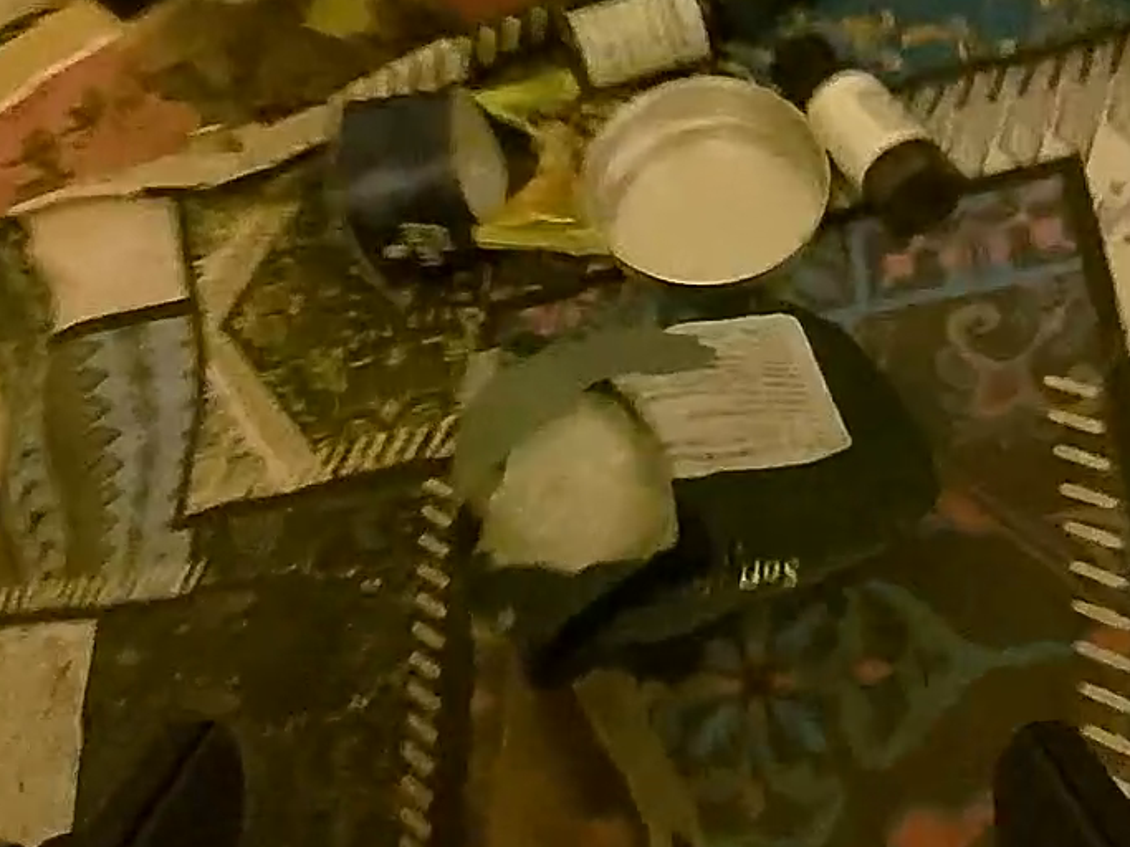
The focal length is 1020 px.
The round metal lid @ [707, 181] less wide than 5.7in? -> Yes.
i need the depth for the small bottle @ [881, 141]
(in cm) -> About 27cm from the camera.
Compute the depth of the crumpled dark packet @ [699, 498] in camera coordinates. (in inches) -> Looks like 9in.
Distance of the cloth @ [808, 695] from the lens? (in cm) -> It's 25cm away.
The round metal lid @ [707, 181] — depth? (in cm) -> Somewhere near 30cm.
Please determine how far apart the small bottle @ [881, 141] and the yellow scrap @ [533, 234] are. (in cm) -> Estimated: 12cm.
